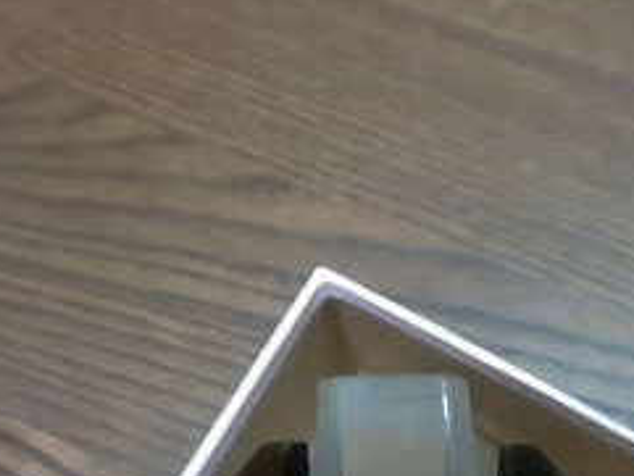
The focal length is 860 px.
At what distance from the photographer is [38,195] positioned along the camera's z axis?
13.37 inches

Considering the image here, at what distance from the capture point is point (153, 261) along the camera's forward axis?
0.324m

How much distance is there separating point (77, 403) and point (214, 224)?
79mm

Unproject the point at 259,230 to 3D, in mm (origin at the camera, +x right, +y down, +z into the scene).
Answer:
(-21, -3, 323)

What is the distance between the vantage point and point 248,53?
1.157 ft

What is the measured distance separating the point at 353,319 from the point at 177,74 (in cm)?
17.8

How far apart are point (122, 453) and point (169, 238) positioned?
0.257ft

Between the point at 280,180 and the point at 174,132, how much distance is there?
4.8 centimetres

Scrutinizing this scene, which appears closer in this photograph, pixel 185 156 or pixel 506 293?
pixel 506 293

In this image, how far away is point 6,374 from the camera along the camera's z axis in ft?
1.033

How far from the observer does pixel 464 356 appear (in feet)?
0.644

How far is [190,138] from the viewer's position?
0.341 metres

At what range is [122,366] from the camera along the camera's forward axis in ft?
1.020

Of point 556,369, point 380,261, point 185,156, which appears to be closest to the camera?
point 556,369

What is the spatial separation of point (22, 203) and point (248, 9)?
0.395 ft

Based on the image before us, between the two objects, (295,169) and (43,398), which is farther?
(295,169)

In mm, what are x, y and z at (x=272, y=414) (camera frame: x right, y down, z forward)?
(-10, 42, 208)

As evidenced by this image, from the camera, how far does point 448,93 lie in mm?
335

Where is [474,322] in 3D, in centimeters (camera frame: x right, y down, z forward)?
(5.6, 2.9, 30.1)

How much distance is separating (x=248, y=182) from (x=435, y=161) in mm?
72

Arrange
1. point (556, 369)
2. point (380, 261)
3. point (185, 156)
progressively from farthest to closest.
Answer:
1. point (185, 156)
2. point (380, 261)
3. point (556, 369)

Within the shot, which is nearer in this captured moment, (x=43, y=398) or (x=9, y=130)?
(x=43, y=398)

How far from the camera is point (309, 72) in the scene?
346 mm
